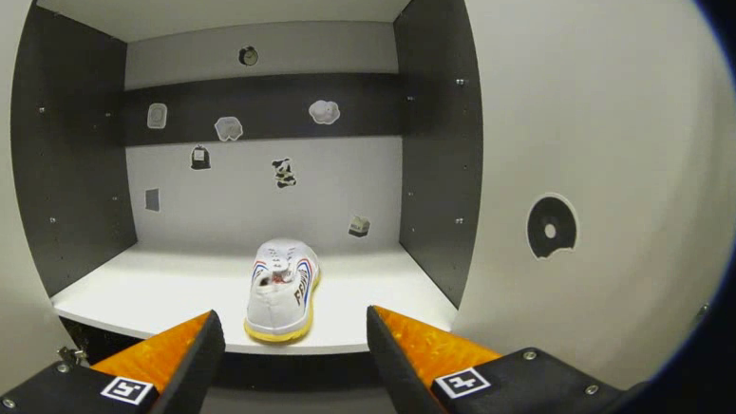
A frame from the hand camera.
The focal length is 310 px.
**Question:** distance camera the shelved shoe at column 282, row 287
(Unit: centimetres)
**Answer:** 27.2 centimetres.

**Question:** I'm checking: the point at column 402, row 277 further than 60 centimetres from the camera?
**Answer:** No.

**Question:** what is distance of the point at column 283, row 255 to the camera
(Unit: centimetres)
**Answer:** 38.5 centimetres.

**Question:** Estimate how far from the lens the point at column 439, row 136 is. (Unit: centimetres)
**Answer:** 36.6 centimetres.

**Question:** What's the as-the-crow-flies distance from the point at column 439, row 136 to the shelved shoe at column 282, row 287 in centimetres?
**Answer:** 26.9 centimetres.

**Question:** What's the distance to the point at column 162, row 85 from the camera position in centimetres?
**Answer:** 39.5 centimetres.

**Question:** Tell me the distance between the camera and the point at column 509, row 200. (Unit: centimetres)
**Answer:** 21.0 centimetres.

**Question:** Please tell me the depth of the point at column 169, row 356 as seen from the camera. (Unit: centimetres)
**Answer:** 9.0 centimetres.

